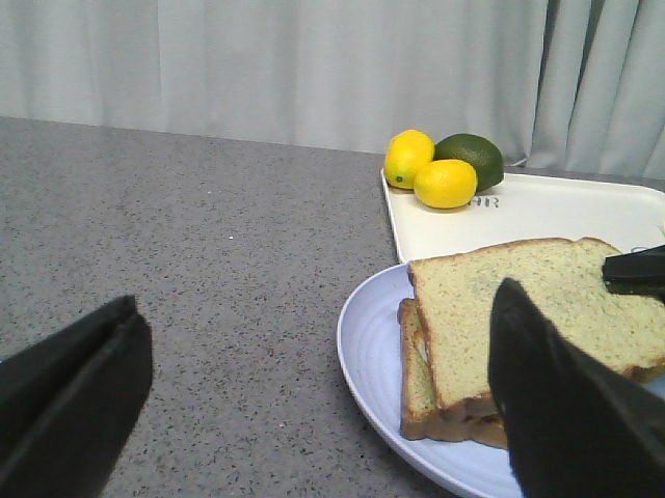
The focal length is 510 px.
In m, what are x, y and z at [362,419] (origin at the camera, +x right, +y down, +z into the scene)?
(0.018, 0.119, 0.315)

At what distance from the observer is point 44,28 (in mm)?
659

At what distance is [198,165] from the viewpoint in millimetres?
636

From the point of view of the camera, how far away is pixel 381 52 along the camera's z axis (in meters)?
0.680

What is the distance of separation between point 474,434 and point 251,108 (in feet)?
1.769

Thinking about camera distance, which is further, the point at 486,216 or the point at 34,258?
the point at 486,216

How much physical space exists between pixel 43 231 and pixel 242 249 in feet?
0.591

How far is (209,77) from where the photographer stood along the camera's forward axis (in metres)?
0.688

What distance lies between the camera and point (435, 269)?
35.3cm

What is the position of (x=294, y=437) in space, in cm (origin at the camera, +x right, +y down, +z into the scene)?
(-2.3, 12.3, 29.8)

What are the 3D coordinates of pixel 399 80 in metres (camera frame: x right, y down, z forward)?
(0.090, -0.199, 0.698)

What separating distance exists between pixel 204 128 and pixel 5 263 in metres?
0.358

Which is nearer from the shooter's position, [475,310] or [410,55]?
[475,310]

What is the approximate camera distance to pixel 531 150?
0.747 m

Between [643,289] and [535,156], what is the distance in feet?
1.583

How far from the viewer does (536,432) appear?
86mm

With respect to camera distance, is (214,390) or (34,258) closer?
(214,390)

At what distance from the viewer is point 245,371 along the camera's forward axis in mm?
339

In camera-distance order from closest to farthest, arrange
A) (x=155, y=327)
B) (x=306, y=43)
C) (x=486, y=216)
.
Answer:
(x=155, y=327) < (x=486, y=216) < (x=306, y=43)

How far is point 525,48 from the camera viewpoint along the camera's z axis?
2.188ft

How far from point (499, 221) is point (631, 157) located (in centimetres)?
32.0

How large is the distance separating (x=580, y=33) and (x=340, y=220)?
411 millimetres

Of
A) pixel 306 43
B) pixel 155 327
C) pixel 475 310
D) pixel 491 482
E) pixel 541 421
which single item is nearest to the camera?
pixel 541 421
